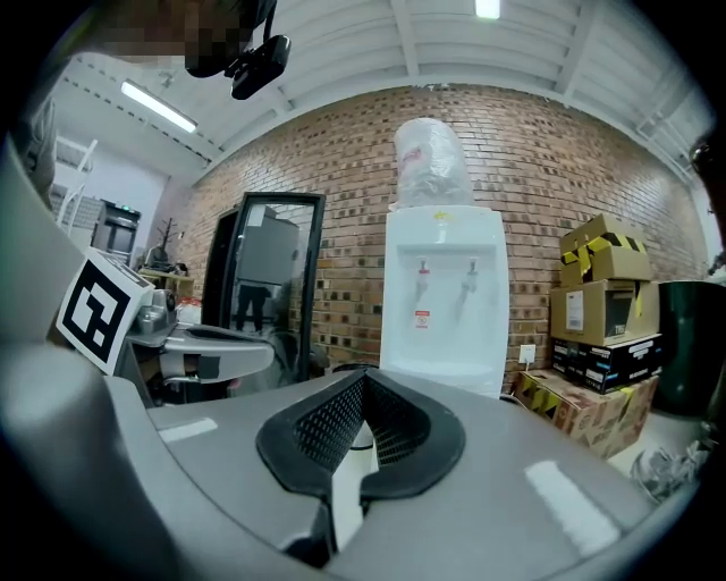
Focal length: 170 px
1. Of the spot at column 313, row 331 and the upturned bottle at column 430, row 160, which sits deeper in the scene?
the spot at column 313, row 331
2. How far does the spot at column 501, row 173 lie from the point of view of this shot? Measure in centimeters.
70.7 cm
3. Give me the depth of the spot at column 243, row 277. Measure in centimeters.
60.9 cm
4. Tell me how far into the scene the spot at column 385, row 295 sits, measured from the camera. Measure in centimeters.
40.6 cm
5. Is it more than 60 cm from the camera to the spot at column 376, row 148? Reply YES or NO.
YES
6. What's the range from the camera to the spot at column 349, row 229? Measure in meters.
0.936 m
